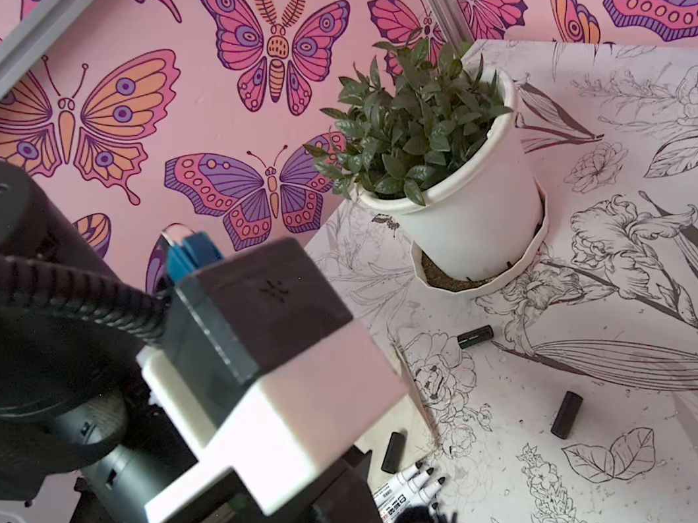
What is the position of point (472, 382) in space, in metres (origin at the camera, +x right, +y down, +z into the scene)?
(0.118, 0.107, 0.402)

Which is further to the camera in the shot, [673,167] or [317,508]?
[673,167]

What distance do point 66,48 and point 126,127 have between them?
95 mm

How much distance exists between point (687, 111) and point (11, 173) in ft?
1.711

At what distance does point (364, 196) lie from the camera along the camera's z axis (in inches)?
16.47

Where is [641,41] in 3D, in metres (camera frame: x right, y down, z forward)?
(0.358, -0.252, 0.521)

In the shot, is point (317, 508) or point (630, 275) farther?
point (630, 275)

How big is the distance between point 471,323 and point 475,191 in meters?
0.136

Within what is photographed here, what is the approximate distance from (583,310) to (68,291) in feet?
1.246

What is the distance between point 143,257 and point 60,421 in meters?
0.592

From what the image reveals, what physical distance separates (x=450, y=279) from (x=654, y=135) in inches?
9.78

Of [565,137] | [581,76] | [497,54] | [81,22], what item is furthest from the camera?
[497,54]

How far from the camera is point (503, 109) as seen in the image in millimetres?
360

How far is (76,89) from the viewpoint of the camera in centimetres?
62.4

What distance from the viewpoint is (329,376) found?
9.0 centimetres

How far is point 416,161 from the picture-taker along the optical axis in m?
0.386

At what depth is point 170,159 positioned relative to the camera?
2.265 ft

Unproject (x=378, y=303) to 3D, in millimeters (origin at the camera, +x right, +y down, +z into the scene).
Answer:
(39, 49, 549)

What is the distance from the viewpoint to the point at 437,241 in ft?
1.389

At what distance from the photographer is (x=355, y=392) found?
0.091 m

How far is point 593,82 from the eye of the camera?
20.43 inches

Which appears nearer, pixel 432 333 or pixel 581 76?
pixel 432 333

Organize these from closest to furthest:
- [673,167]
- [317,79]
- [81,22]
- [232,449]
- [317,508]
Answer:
[232,449] → [317,508] → [673,167] → [81,22] → [317,79]
